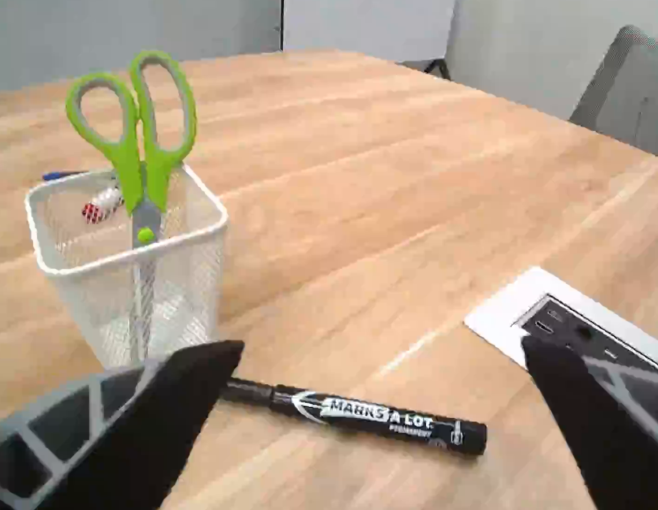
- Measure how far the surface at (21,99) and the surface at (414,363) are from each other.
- 28.4 inches
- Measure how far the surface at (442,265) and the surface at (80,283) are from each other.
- 11.6 inches
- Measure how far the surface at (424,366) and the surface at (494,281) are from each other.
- 4.9 inches
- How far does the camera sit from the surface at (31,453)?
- 2.6 inches
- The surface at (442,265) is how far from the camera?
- 16.1 inches
